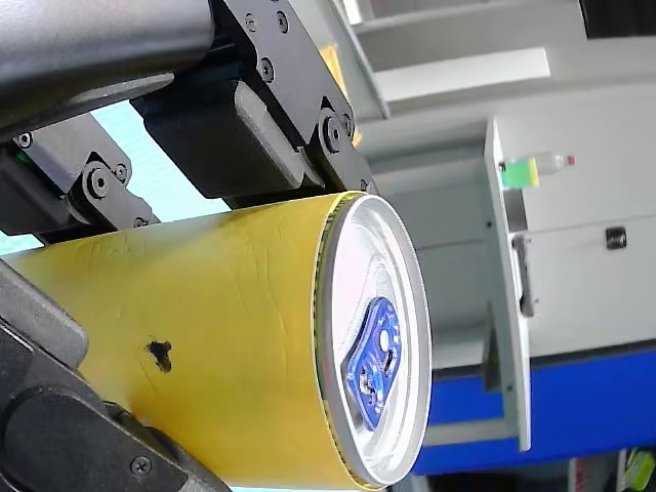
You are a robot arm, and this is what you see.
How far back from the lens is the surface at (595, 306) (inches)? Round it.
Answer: Maybe 87 in.
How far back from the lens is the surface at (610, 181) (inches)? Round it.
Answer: Maybe 82 in.
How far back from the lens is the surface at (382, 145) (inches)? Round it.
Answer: Maybe 94 in.
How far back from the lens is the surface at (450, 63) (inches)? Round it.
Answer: Maybe 91 in.
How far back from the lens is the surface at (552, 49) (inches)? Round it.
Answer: Maybe 83 in.
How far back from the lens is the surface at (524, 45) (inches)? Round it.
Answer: Maybe 83 in.
